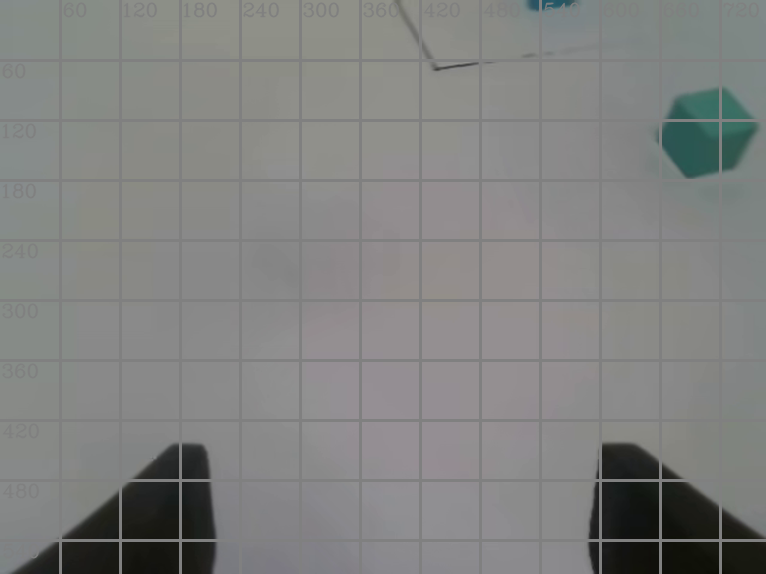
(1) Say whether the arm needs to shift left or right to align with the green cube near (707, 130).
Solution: right
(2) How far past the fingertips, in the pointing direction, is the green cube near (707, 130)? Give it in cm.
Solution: 33.4
